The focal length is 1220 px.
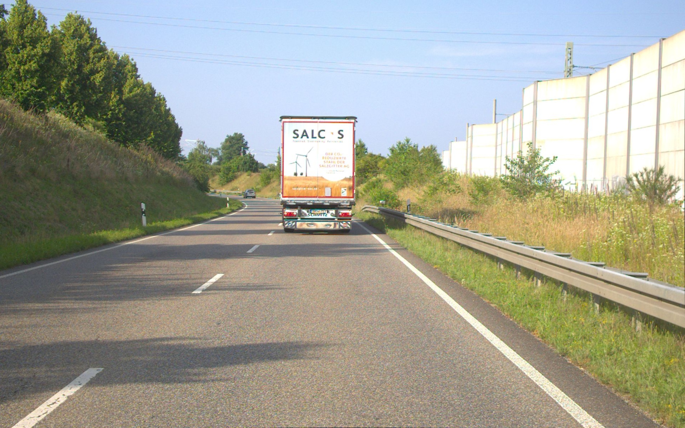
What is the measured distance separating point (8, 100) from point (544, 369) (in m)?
53.3

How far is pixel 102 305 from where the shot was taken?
1576 centimetres

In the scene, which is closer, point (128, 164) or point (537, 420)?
point (537, 420)

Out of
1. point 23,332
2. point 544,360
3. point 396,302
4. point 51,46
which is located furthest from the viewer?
point 51,46

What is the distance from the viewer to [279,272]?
22097mm

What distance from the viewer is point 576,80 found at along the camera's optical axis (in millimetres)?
60916

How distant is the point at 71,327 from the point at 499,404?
19.6 feet

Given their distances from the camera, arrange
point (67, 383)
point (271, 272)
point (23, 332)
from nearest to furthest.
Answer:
1. point (67, 383)
2. point (23, 332)
3. point (271, 272)

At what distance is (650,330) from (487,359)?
2415 mm

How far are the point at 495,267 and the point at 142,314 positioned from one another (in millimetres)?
9814

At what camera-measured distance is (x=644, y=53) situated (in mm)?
48478

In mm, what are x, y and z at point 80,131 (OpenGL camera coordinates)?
(-14792, 4414, -69594)

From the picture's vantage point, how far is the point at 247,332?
12.9 metres

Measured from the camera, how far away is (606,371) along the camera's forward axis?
33.1 ft

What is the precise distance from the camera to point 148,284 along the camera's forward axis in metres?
19.1

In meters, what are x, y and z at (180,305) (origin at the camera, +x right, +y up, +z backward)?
(-2.06, -1.23, -15.78)

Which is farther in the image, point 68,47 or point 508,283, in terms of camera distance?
point 68,47

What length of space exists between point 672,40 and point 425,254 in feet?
63.9

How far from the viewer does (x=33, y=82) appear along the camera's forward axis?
65459 mm

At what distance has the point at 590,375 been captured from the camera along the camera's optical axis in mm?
10254

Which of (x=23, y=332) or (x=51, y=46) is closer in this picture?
(x=23, y=332)

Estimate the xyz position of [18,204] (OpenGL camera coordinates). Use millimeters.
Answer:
(-9968, 146, -37919)

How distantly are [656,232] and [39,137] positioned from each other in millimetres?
36051
